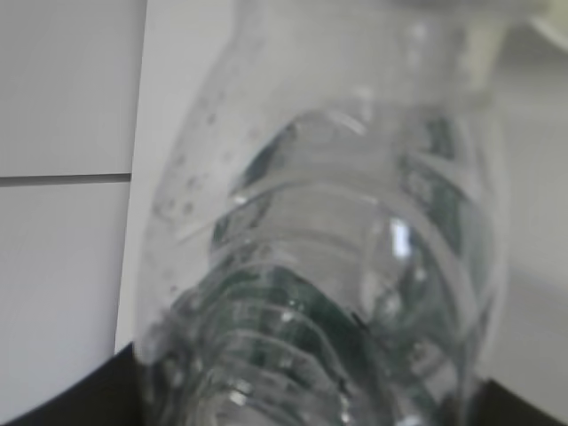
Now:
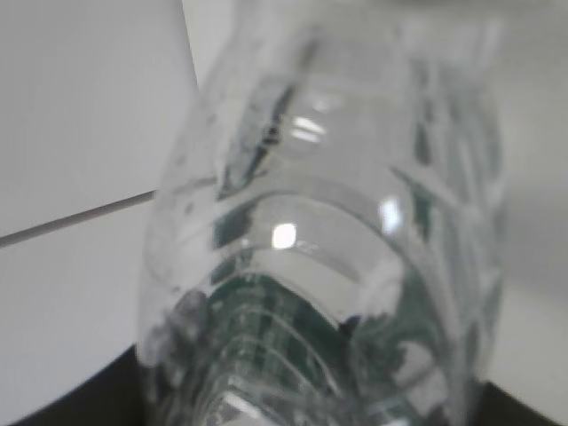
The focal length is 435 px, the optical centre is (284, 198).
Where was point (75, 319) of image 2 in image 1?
out of view
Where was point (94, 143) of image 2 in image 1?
[9, 106]
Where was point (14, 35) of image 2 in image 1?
out of view
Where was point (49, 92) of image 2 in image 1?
out of view
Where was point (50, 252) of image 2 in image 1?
out of view
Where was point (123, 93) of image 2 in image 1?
[58, 64]
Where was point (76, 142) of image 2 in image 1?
out of view
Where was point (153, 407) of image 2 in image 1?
on the gripper
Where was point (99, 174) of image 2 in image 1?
[4, 140]
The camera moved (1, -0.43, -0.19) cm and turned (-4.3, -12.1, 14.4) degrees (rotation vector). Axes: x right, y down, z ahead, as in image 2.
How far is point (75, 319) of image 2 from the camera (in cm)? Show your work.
In image 1: out of view, so can't triangulate
Estimated depth ≈ 37.8 cm
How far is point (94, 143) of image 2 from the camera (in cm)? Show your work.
In image 1: (9, 106)
Lens distortion: small
Corrected for the turn = (9, 106) rotated by (4.3, 12.1, -14.4) degrees = (105, 137)
Parallax in x = 105 − 94 = 11 px
Pixels from centre = 105 − 284 = -179 px
Depth = (focal length × move right − pixels from centre × move ahead) ÷ parallax = (435 × 1 − (-179) × (-0.19)) ÷ 11 = (435 − 34.01) ÷ 11 = 400.99 ÷ 11 = 36.5 cm
